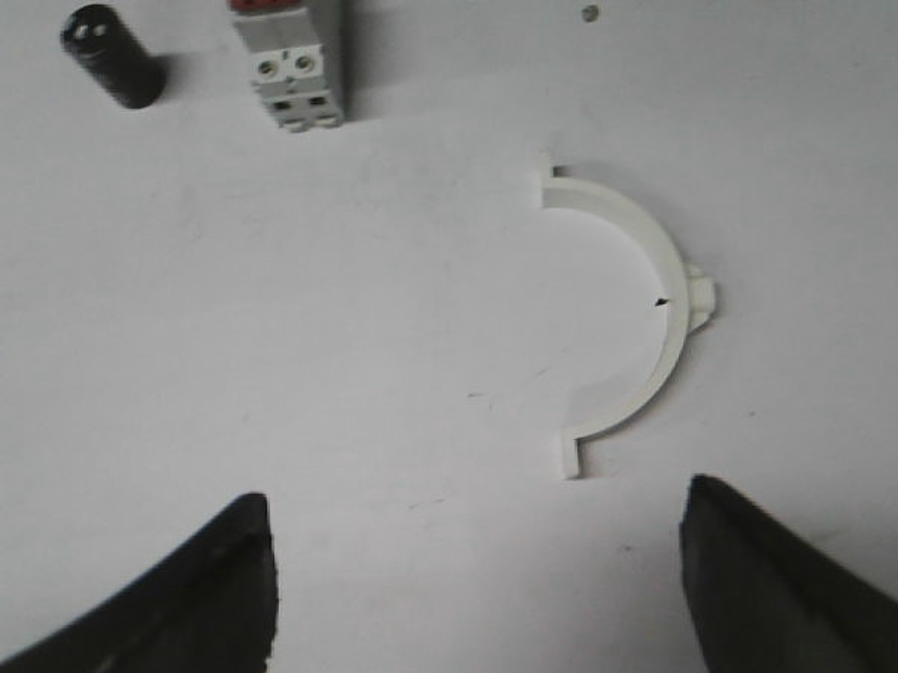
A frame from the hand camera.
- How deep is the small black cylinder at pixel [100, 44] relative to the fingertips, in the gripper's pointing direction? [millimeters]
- 282 mm
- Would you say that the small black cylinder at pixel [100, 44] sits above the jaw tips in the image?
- yes
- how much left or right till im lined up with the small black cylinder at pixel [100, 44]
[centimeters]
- 18 cm left
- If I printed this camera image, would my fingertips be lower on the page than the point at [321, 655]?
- no
